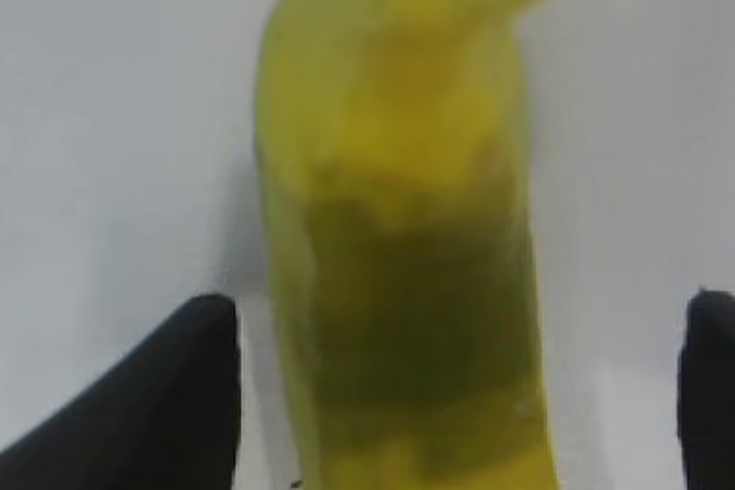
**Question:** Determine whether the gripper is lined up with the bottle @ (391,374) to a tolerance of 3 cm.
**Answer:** Yes

